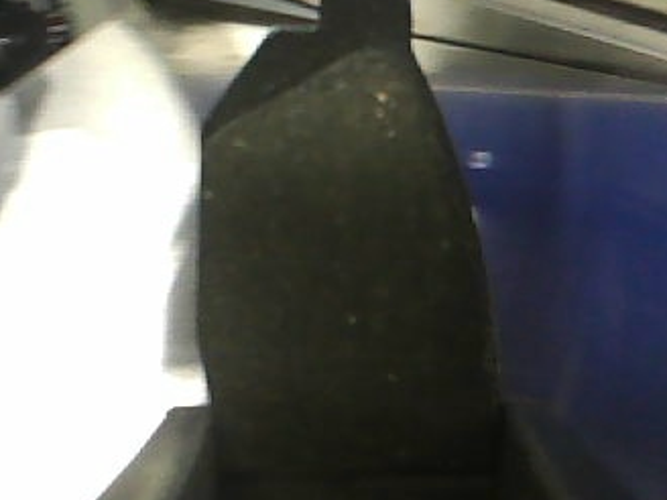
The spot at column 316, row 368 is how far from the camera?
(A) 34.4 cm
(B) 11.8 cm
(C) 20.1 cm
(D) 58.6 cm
(B)
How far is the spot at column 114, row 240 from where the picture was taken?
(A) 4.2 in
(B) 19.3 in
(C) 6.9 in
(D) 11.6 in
(B)
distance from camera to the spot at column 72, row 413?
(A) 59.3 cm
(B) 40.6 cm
(B)
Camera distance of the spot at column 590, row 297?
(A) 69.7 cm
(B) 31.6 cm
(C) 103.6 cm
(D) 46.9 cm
(D)
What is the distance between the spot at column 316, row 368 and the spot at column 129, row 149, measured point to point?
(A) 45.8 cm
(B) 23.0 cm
(A)
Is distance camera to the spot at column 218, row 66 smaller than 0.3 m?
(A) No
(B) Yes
(A)
